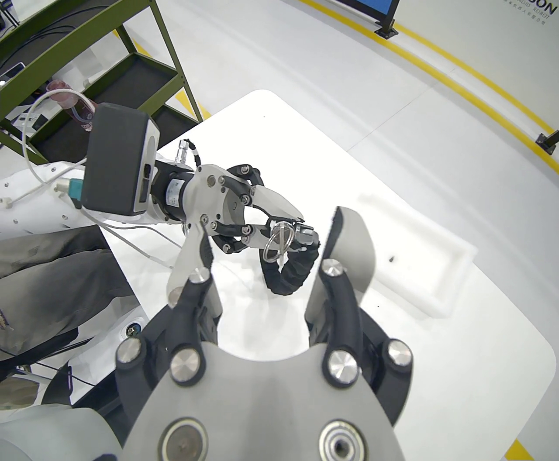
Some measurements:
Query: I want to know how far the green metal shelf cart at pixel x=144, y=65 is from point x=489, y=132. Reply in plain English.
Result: My estimate is 217.6 centimeters.
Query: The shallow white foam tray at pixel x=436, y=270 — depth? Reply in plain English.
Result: Estimated at 41.0 centimeters.
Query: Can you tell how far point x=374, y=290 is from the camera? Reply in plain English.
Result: 41.7 centimeters from the camera.
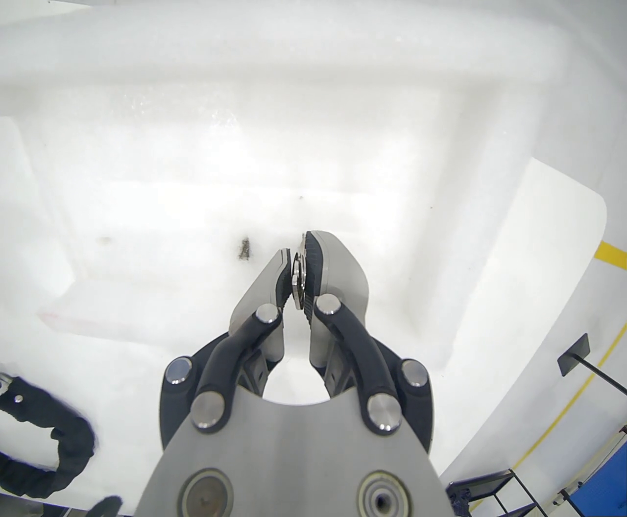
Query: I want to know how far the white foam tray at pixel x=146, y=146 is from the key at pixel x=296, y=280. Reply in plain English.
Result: My estimate is 12.6 centimeters.
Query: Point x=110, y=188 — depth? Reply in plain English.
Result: Estimated at 14.7 centimeters.
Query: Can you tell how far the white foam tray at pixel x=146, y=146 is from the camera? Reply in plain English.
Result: 14.2 centimeters from the camera.
